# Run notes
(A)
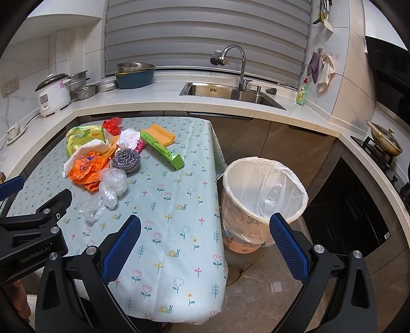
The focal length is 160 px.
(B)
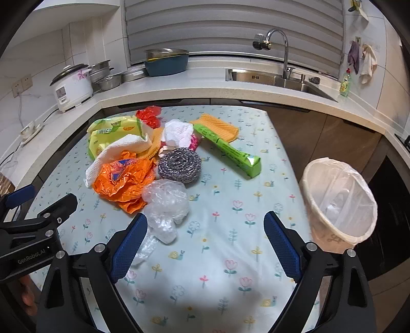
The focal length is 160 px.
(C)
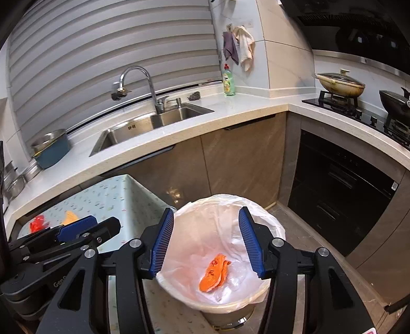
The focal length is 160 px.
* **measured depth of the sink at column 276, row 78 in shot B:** 81.5 cm
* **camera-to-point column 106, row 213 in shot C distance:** 34.3 cm
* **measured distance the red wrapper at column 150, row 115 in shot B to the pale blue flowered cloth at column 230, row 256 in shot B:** 40.5 cm
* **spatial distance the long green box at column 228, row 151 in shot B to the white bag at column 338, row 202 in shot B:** 40.9 cm
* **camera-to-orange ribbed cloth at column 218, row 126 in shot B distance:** 39.2 cm
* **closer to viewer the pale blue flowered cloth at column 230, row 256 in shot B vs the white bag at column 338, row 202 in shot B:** the pale blue flowered cloth
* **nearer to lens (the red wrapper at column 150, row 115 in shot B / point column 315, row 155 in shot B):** the red wrapper at column 150, row 115 in shot B
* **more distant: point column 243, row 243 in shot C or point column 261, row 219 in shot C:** point column 243, row 243 in shot C
